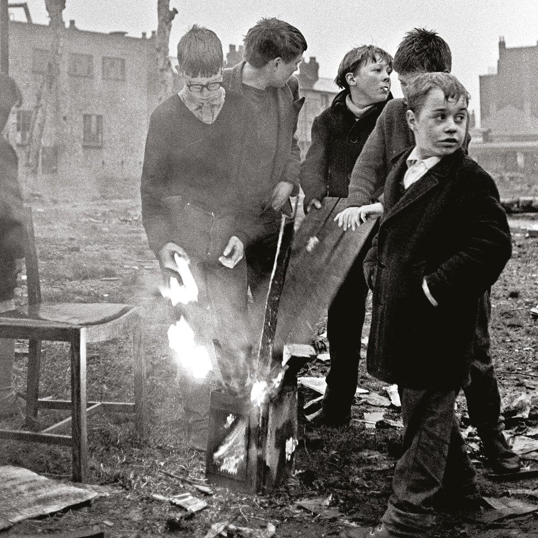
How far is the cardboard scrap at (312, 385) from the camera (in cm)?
532.0
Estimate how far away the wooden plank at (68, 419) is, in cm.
414.8
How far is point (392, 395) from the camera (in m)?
5.15
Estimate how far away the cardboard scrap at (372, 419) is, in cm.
473.4
